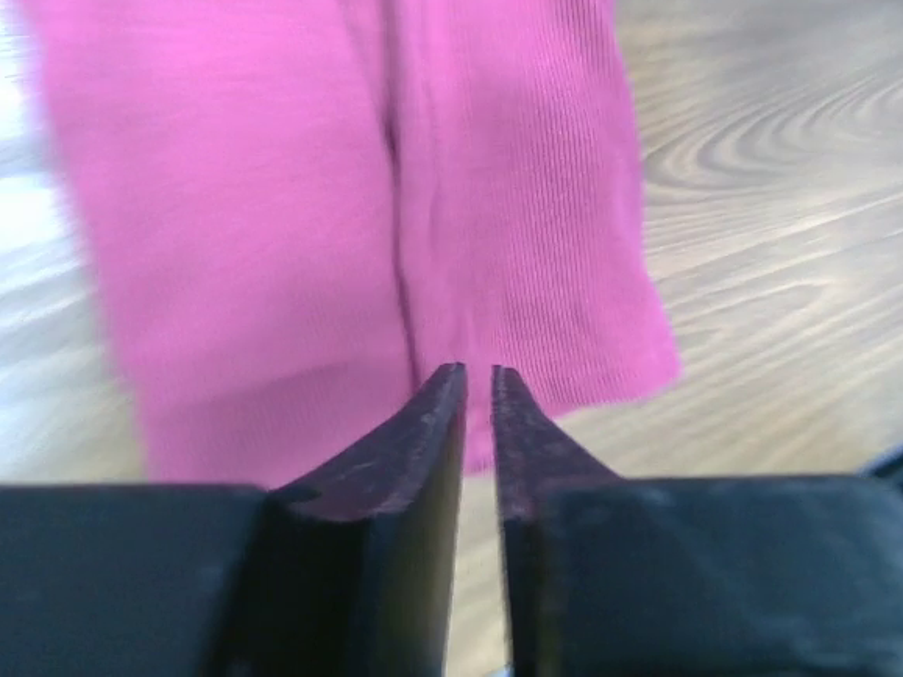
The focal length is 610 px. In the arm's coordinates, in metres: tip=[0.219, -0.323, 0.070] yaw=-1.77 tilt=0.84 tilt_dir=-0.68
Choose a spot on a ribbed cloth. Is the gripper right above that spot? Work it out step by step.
Ribbed cloth: pixel (350, 153)
Going straight down, the gripper lands at: (418, 343)
Error right in the picture: about -0.017 m
Error up in the picture: about 0.057 m
Picture right, in the arm's axes = (cos(yaw), sin(yaw)) = (cos(-1.77), sin(-1.77)) = (-0.198, -0.980)
Picture up, in the arm's axes = (-sin(yaw), cos(yaw)) = (0.980, -0.198)
Move = error right * picture right + error up * picture up = -0.017 * (-0.198, -0.980) + 0.057 * (0.980, -0.198) = (0.059, 0.005) m
Target = tip + move = (0.219, -0.323) + (0.059, 0.005) = (0.278, -0.318) m
Distance to move = sqrt(0.059^2 + 0.005^2) = 0.059 m
Lined up (within 0.02 m)? 0.059 >= 0.02, so no
